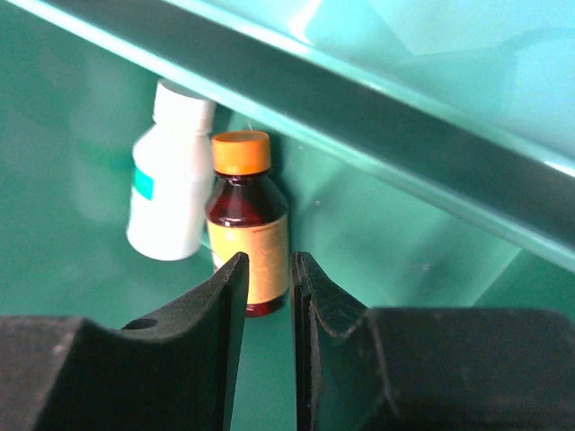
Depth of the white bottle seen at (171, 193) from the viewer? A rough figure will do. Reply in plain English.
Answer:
I'd estimate 7 in.
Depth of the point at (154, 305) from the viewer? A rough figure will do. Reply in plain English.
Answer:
I'd estimate 8 in.
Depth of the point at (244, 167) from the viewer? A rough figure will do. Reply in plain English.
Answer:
I'd estimate 7 in.
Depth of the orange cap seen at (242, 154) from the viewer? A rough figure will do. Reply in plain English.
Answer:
I'd estimate 6 in.
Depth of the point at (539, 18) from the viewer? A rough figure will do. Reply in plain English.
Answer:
I'd estimate 5 in.
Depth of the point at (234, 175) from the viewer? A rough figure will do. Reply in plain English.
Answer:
I'd estimate 7 in.
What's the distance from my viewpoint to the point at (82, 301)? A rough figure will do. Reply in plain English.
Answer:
Approximately 7 in.
